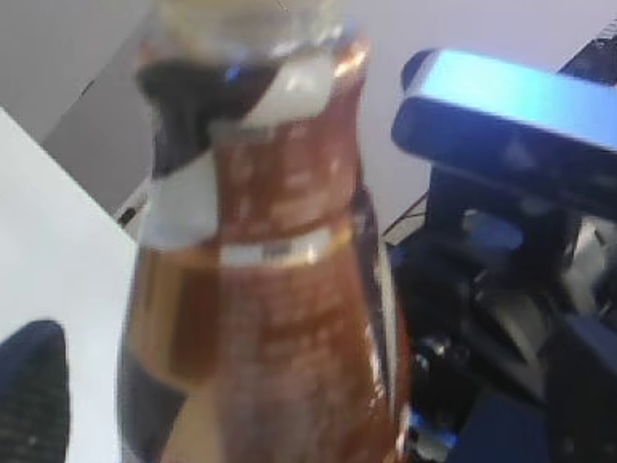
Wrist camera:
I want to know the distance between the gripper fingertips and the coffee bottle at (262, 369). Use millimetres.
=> approx. 12 millimetres
